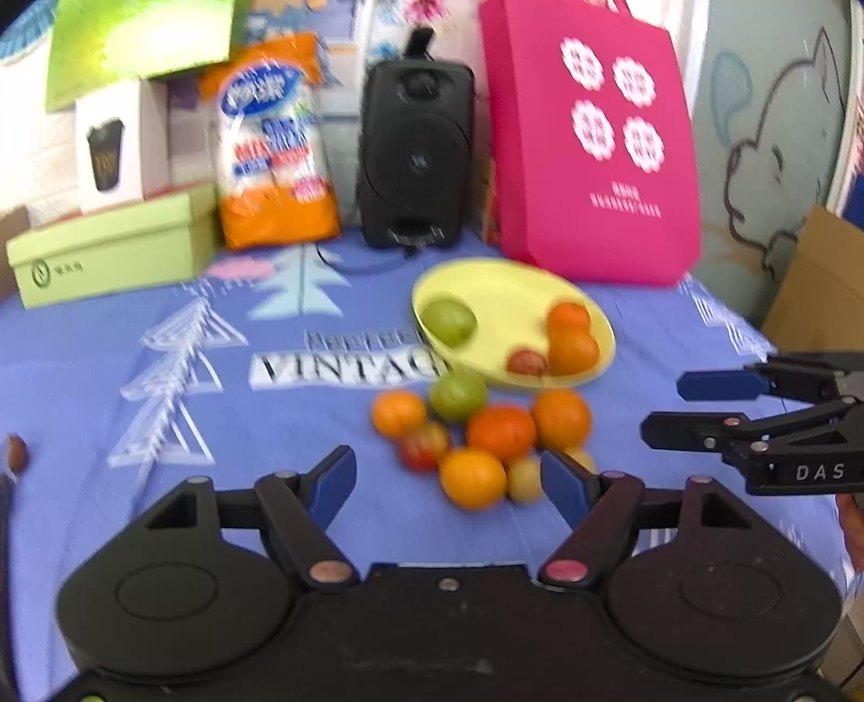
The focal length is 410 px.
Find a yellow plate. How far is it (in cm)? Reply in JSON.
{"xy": [508, 296], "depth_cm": 40.9}
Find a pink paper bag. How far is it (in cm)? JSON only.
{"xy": [592, 140], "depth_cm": 40.6}
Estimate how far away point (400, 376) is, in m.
0.30
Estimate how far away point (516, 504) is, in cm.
21.9
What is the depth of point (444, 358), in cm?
30.8
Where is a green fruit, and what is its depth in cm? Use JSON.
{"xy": [448, 318], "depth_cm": 31.1}
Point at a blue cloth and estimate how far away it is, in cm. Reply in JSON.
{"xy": [109, 383], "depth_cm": 23.6}
